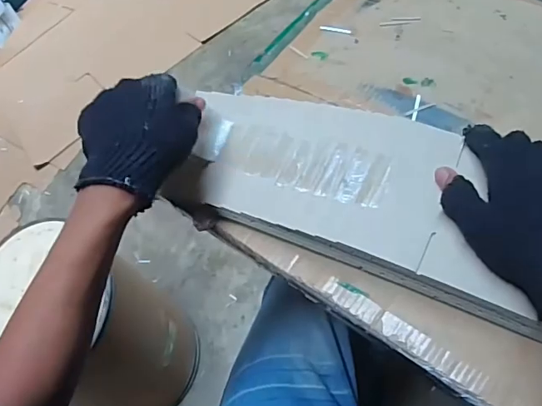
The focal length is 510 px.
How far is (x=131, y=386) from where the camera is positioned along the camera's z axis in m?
1.135

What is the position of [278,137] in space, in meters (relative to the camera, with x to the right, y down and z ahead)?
(0.008, -0.064, 0.498)

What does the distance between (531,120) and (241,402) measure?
47.1 cm

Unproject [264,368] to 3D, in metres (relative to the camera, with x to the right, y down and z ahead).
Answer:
(-0.007, 0.208, 0.625)

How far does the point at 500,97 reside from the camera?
1.659 feet

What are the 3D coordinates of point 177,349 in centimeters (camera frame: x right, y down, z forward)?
(-21.7, 34.2, 115.3)

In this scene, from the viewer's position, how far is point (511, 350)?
383mm

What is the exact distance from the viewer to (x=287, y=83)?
0.571m

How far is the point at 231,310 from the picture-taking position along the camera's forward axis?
1.327m

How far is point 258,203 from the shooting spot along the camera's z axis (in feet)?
1.529

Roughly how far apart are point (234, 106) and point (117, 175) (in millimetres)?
198

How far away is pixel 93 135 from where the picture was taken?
0.412 metres

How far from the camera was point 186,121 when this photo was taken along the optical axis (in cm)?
44.9

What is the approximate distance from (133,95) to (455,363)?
34.8cm

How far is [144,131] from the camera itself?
0.402 metres
